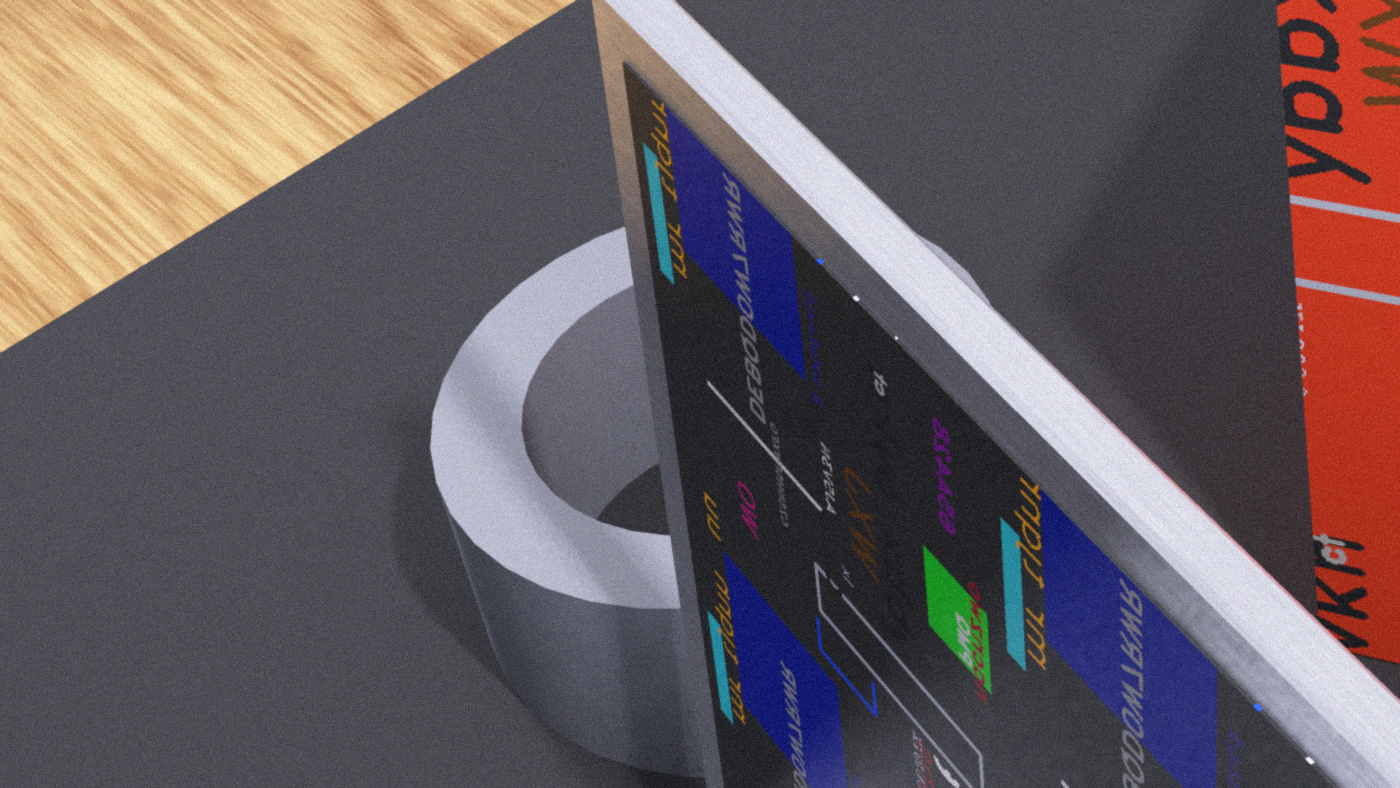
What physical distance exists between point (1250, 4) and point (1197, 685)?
410mm

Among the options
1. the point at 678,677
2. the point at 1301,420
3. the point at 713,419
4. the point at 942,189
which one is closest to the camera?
the point at 713,419

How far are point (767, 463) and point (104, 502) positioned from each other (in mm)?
266

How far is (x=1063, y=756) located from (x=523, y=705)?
236mm

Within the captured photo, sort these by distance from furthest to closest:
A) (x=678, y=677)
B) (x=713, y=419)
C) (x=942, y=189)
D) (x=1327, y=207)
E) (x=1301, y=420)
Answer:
(x=942, y=189), (x=1301, y=420), (x=678, y=677), (x=1327, y=207), (x=713, y=419)

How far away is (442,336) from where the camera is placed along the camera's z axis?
2.301 ft

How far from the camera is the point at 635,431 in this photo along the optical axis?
0.650 m

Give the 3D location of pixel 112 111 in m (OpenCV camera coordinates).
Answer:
(-0.398, -0.191, 2.119)

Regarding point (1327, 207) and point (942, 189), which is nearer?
point (1327, 207)

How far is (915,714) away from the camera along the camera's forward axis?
440mm

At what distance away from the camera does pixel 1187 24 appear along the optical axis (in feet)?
2.407

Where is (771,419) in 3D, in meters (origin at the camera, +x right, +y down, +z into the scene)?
(0.010, 0.004, 0.446)

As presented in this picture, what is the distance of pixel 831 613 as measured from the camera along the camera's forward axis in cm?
45.6

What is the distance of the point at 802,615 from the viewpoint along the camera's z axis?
468 millimetres

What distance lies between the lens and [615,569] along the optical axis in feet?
1.875

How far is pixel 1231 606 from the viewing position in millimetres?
339

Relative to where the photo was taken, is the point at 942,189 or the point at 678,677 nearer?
the point at 678,677

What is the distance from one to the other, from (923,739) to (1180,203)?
27.4 centimetres

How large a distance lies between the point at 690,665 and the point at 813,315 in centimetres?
13.4

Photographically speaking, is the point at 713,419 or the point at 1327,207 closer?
the point at 713,419

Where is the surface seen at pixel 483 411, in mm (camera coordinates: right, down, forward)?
(-42, 3, 609)

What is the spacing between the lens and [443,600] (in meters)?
0.642

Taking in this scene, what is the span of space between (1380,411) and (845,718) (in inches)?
5.01
